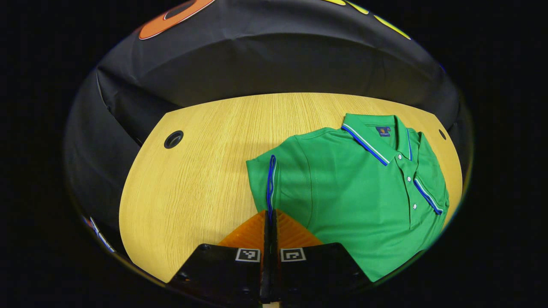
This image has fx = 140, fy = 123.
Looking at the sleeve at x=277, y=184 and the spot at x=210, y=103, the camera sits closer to the sleeve at x=277, y=184.
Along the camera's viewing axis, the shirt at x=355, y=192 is 142 millimetres out.
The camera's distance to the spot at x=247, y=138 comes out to 214 millimetres.
